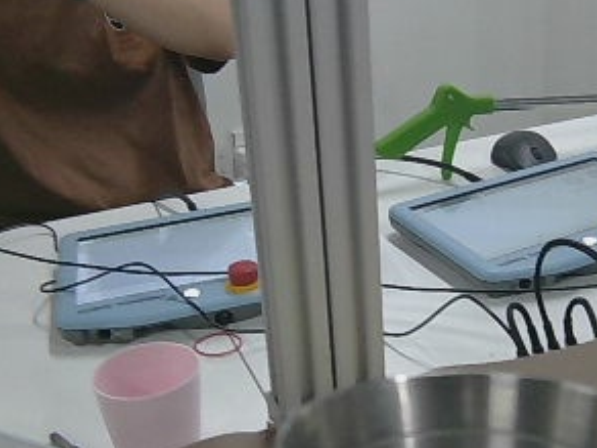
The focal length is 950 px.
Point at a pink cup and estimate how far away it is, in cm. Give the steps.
Pixel: (146, 385)
Endpoints: (102, 416), (198, 382)
Apparent size = sqrt((198 - 102)**2 + (416 - 382)**2) = 102 px
Real size ~ 6.8 cm
Depth = focal length * real size / apparent size = 950 * 6.8 / 102 = 63.3 cm
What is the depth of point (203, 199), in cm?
114.0
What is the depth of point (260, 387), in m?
0.79
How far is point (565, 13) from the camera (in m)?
2.63
